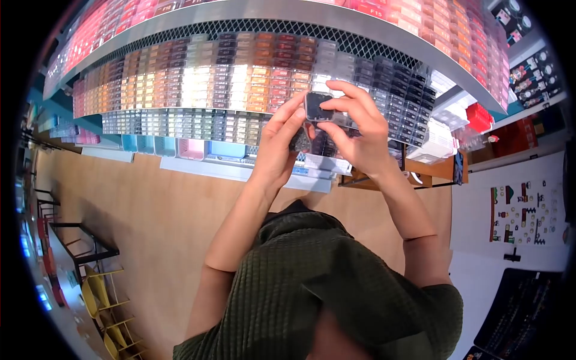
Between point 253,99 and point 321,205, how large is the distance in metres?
1.144

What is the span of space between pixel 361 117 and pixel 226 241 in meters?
0.285

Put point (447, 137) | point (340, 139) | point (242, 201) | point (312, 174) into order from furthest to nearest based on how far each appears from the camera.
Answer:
point (312, 174)
point (447, 137)
point (242, 201)
point (340, 139)

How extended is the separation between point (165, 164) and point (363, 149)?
150.2 cm

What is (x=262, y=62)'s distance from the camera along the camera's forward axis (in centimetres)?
32.3

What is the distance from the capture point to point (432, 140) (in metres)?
0.471

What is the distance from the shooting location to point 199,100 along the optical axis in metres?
0.348

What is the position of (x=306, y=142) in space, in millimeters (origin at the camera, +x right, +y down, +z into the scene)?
(14, -55, 279)

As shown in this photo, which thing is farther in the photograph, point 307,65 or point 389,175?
point 307,65

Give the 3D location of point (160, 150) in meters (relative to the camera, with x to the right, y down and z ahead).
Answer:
(-0.729, -0.153, 0.778)

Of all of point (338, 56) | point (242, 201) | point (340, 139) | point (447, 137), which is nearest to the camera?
point (340, 139)

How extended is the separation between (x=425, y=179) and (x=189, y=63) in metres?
1.165

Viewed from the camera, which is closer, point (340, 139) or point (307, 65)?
point (340, 139)

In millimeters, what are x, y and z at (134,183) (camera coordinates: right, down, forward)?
(-1439, 45, 1155)

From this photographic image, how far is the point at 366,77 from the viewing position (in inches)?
12.98

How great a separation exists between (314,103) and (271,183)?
0.444ft

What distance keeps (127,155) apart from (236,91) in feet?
5.445

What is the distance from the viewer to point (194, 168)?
1.304m

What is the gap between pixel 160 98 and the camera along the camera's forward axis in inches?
13.17

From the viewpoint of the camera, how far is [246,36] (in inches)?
11.51

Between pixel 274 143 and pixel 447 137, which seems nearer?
pixel 274 143

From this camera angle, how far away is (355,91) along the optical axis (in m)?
0.217

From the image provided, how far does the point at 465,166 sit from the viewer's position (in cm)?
62.1
